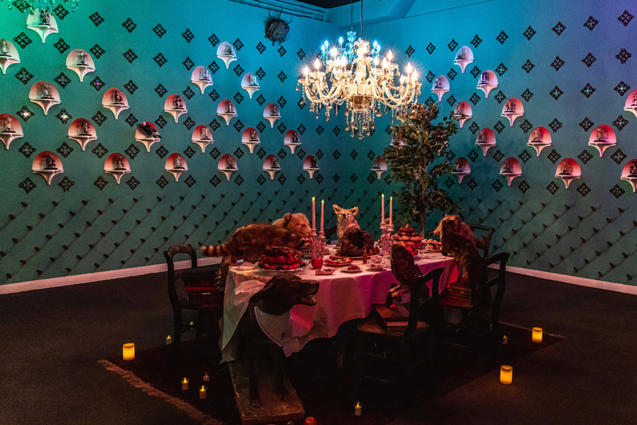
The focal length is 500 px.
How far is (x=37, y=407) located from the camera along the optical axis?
3.24 m

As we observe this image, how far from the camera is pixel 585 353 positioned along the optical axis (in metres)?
3.93

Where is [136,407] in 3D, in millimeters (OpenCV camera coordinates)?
(-1122, 1208, 3228)

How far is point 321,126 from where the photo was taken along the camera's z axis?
8636 millimetres

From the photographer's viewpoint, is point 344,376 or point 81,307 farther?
point 81,307

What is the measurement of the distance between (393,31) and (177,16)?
3369 mm

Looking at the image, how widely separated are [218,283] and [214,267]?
0.15 meters

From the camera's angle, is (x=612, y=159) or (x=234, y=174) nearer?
(x=612, y=159)

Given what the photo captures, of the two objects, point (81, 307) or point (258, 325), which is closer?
point (258, 325)

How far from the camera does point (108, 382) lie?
3587 millimetres

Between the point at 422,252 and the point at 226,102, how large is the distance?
4.40 metres

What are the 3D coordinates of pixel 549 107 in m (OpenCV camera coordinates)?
(3.06, -1.39, 6.37)

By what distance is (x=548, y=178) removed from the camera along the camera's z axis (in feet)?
21.1

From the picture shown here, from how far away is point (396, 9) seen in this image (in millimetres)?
7718

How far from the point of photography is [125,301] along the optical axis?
563 centimetres

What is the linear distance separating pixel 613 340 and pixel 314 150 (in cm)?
556

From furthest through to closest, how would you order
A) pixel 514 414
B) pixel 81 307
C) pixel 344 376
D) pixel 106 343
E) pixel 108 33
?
1. pixel 108 33
2. pixel 81 307
3. pixel 106 343
4. pixel 344 376
5. pixel 514 414

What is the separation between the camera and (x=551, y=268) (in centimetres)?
647

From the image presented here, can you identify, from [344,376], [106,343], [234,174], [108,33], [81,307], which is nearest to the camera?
[344,376]

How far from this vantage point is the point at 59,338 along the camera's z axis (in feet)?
14.7

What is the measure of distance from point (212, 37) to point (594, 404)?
259 inches

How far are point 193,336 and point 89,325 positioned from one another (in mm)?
1011

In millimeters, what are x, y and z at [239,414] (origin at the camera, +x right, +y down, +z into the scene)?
(-466, 1202, 3041)
